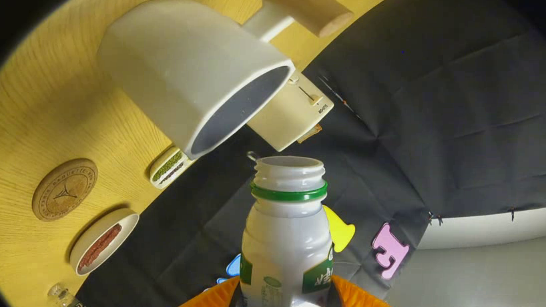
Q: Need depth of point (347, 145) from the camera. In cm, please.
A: 104.2 centimeters
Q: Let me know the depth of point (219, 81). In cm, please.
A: 7.5 centimeters
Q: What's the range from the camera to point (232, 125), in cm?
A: 13.8 centimeters
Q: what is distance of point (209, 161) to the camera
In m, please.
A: 0.775 meters
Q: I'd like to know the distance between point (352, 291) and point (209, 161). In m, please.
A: 0.738 meters
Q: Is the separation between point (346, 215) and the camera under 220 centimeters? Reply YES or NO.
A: YES
